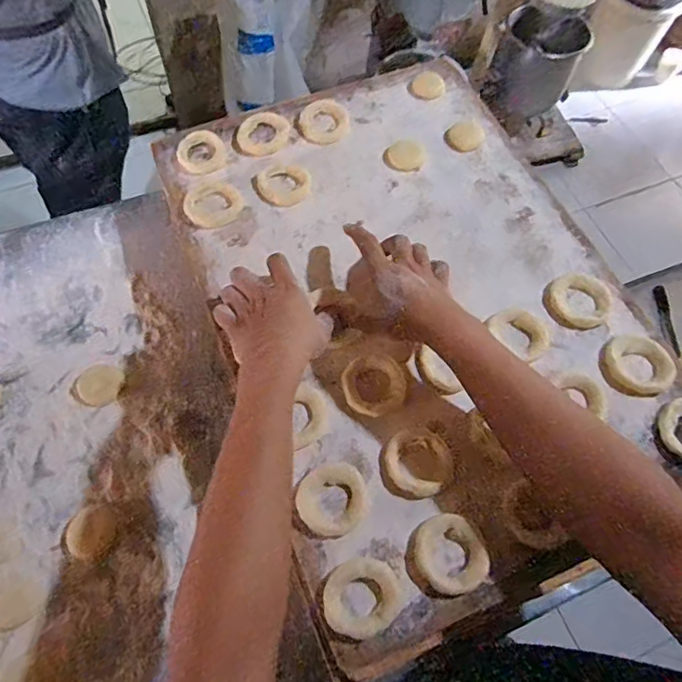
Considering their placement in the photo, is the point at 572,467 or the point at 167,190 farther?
the point at 167,190

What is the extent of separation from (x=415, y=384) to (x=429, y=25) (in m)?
1.35

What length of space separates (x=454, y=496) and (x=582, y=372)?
18.7 centimetres

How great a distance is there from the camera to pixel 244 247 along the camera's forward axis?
1.924 ft

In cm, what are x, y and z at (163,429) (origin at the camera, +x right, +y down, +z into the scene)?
(-19.6, 9.7, 58.0)

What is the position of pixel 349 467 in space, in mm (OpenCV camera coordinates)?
(7, 115, 489)

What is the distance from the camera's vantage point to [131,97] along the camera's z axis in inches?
80.25

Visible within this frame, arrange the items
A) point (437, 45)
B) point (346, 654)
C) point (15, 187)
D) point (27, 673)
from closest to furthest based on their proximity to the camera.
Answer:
point (346, 654) < point (27, 673) < point (437, 45) < point (15, 187)

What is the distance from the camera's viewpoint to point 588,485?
1.398ft

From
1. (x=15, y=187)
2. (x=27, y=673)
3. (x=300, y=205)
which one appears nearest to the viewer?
(x=27, y=673)

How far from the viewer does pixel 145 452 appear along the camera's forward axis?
0.57 metres

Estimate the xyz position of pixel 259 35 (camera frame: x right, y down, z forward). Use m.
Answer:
(-0.229, -0.850, 1.439)

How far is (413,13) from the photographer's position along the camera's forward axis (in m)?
1.51

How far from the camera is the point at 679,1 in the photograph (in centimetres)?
207.1

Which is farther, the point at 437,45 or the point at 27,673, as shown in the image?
the point at 437,45

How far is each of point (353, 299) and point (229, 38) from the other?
3.972 ft

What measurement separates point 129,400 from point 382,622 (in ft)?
1.16

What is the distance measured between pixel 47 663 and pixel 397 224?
555 millimetres

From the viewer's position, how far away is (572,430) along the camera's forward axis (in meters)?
0.43

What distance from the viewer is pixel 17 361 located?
0.61 meters

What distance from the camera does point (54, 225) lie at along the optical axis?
69.4 cm

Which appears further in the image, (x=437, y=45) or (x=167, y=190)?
(x=437, y=45)

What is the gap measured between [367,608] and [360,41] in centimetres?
183.2
